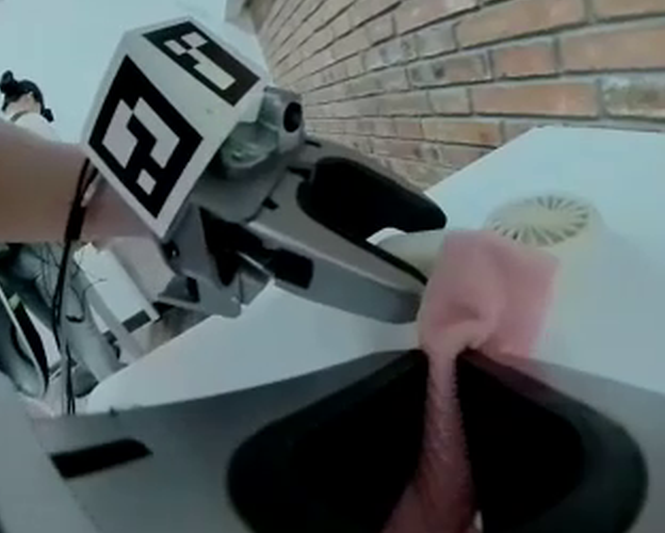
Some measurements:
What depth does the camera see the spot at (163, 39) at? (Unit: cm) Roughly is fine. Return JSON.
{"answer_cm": 12}
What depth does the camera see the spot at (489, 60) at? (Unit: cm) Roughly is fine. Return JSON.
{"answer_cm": 37}
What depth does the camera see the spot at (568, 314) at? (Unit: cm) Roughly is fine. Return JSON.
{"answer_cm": 14}
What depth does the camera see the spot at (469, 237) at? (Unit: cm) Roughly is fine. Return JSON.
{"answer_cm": 12}
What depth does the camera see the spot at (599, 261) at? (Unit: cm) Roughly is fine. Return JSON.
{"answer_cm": 15}
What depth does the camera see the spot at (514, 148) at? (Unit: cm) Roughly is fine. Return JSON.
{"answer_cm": 33}
